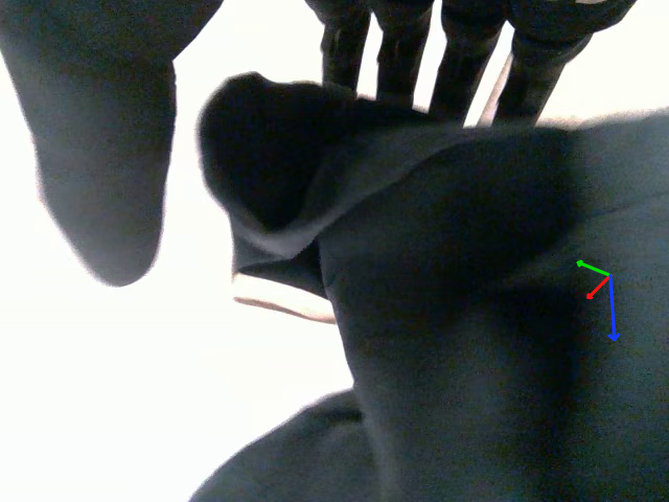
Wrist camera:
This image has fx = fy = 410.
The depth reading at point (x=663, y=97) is 0.57 metres.
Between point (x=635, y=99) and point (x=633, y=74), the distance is 0.04 metres.
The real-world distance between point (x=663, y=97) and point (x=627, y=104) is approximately 0.04 metres.
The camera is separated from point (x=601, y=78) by 0.64 metres.
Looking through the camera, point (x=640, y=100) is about 0.60 metres away.
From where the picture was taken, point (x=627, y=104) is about 0.61 metres away.
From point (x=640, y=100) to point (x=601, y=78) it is 0.07 metres.
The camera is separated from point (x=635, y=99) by 0.60 metres.
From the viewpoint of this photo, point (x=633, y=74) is 0.60 metres away.
